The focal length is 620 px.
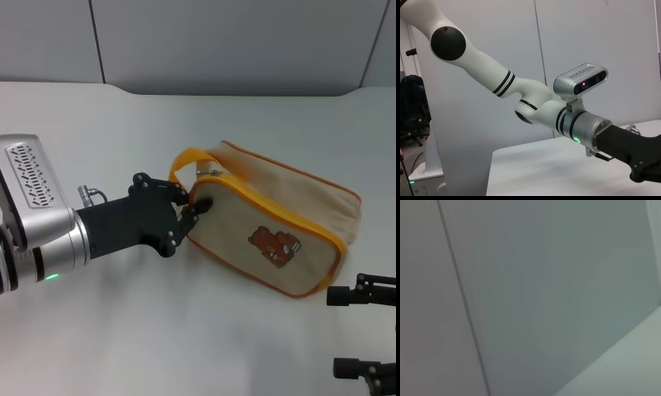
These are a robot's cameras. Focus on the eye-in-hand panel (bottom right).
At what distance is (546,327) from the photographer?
2.124ft

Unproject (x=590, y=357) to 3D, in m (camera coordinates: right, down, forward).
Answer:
(0.069, 0.069, 0.713)

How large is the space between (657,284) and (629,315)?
4.06 inches

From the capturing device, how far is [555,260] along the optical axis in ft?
2.188

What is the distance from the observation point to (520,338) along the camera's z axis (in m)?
0.610

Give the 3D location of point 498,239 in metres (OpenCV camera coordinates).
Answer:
(-0.030, -0.055, 0.590)

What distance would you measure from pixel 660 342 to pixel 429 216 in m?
0.336

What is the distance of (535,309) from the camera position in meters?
0.632

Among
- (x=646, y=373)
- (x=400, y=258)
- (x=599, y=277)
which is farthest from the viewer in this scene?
(x=599, y=277)

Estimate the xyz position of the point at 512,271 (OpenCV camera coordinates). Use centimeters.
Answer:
(-1.7, -2.6, 60.5)

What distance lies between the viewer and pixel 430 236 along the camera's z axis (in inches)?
20.35

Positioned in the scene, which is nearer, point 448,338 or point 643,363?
point 448,338

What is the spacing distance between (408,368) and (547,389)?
19.2cm

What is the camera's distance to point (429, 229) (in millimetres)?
516

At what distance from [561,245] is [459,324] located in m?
0.187

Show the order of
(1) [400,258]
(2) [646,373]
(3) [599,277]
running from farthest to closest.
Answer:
(3) [599,277] > (2) [646,373] > (1) [400,258]

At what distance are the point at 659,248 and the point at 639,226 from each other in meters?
0.055

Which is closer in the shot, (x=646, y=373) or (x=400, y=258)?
(x=400, y=258)

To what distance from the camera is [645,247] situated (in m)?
0.858

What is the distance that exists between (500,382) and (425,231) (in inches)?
6.26

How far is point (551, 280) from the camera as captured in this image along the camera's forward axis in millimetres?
659

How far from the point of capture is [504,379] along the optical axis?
1.921 feet
